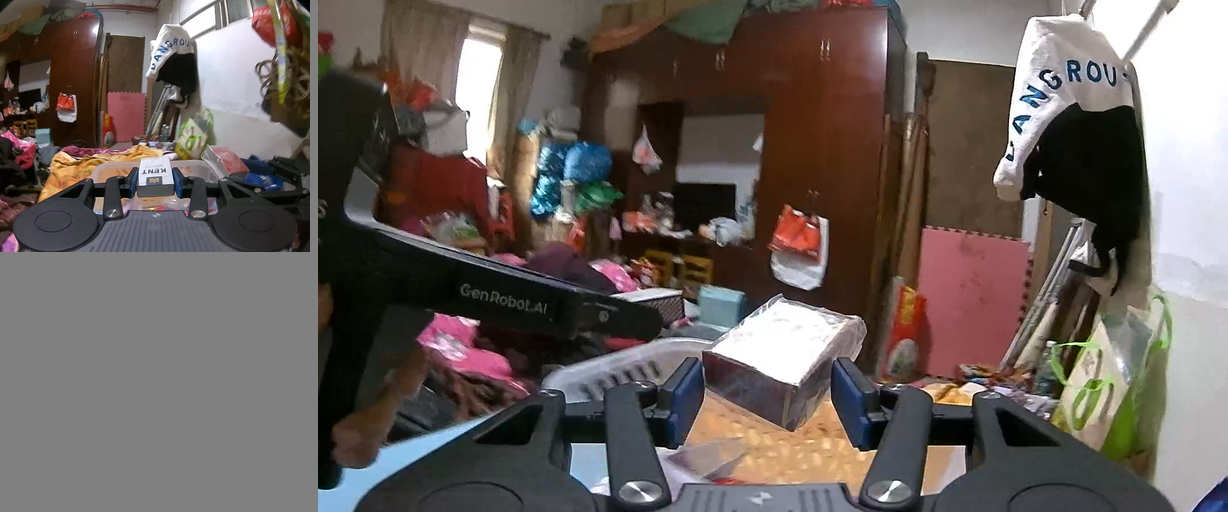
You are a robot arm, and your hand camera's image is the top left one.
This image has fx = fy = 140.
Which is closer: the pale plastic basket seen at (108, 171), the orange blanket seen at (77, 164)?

the pale plastic basket

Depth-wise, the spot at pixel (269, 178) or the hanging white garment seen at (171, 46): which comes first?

the spot at pixel (269, 178)

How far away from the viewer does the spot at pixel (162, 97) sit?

about 1.87 m

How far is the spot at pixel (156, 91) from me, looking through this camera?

about 2.63 m

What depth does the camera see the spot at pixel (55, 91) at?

about 1.83 m

